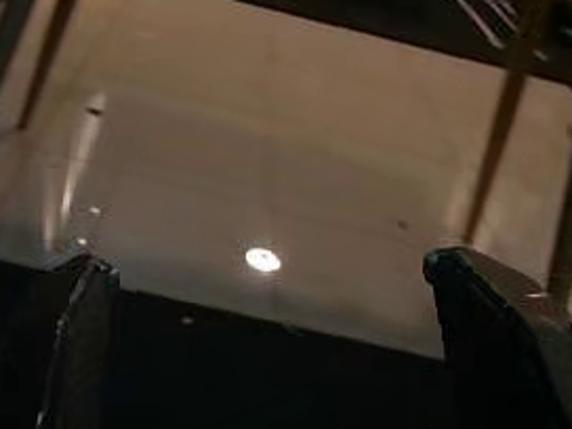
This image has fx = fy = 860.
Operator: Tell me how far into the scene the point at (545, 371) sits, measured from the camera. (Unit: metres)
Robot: 0.082 metres.
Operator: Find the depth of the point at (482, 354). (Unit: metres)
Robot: 0.095 metres.
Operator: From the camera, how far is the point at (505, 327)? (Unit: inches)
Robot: 3.5 inches.
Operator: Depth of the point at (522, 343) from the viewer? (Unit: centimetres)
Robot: 8.6 centimetres.
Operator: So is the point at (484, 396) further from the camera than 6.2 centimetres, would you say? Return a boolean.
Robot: True
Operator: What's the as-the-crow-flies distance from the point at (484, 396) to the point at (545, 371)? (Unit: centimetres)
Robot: 1.4 centimetres.
